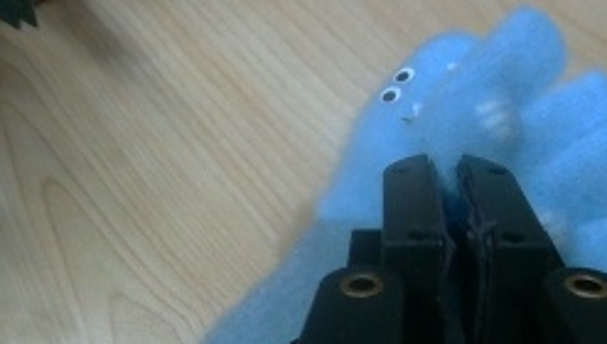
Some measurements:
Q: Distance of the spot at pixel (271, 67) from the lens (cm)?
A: 23.3 cm.
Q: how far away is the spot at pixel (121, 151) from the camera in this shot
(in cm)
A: 22.2 cm.
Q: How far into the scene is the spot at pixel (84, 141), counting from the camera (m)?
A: 0.228 m.
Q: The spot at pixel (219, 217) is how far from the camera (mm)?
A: 199 mm.
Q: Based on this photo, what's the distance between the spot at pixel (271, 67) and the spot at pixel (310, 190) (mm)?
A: 64 mm.
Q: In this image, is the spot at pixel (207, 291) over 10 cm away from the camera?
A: Yes.
